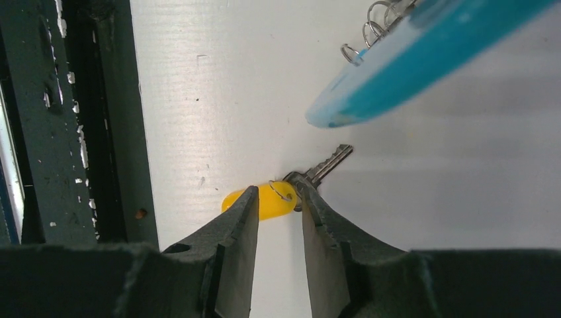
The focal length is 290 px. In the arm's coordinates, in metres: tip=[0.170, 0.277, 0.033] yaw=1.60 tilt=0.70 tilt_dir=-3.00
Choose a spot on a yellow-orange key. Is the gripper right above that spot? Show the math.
Yellow-orange key: at (277, 193)
Where the gripper would land: (283, 181)
Error right in the picture ≈ -0.002 m
Error up in the picture ≈ -0.006 m
Picture right, in the arm's axes = (cos(yaw), sin(yaw)) = (cos(1.60), sin(1.60)) = (-0.029, 1.000)
Picture up, in the arm's axes = (-sin(yaw), cos(yaw)) = (-1.000, -0.029)
Move = error right × picture right + error up × picture up = -0.002 × (-0.029, 1.000) + (-0.006) × (-1.000, -0.029) = (0.006, -0.002) m
Target = tip + move = (0.170, 0.277) + (0.006, -0.002) = (0.176, 0.275) m
Distance to move = √(0.006² + (-0.002)²) = 0.006 m
Lined up (within 0.02 m)? 0.006 < 0.02, so yes
